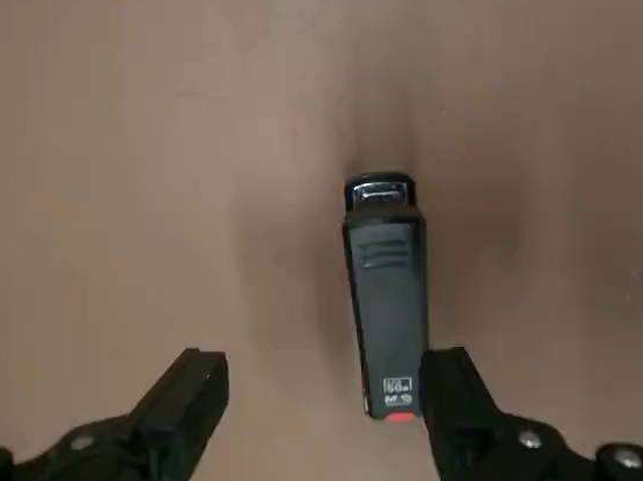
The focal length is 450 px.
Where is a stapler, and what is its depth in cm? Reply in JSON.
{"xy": [386, 287], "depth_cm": 19.0}
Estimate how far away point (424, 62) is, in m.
0.24
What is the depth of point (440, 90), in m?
0.24
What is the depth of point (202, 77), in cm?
24.3
